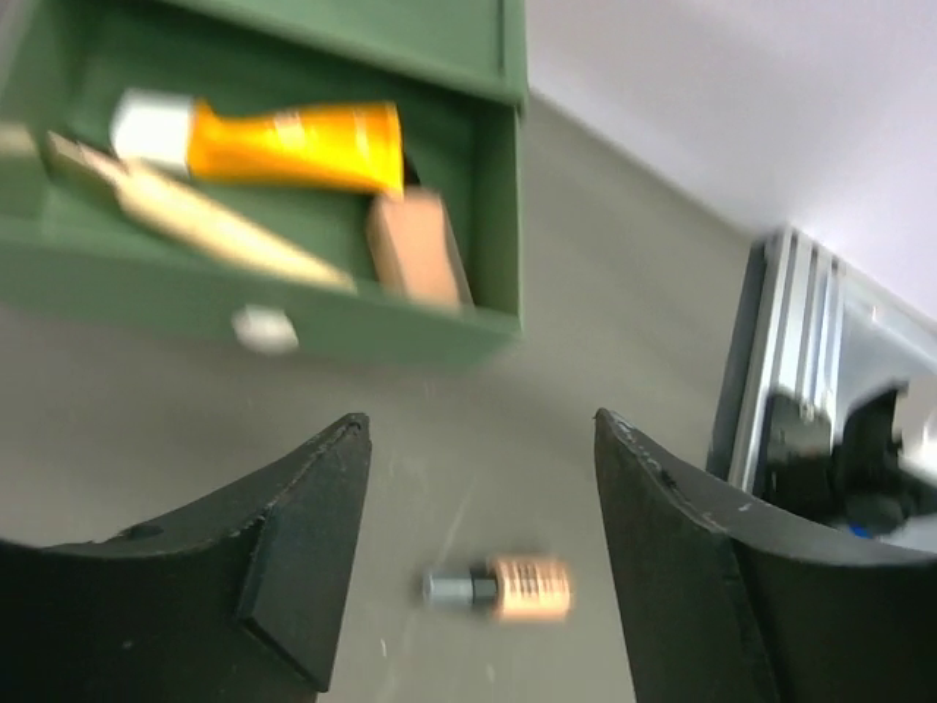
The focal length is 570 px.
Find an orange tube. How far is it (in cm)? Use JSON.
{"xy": [346, 147], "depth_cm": 24.4}
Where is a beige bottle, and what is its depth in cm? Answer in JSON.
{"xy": [516, 589], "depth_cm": 35.0}
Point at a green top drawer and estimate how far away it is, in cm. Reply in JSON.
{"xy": [463, 44], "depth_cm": 24.4}
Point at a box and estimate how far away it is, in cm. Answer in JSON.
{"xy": [73, 259], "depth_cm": 17.2}
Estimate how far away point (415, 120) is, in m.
0.29
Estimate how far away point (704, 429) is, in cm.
49.9
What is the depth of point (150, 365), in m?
0.35
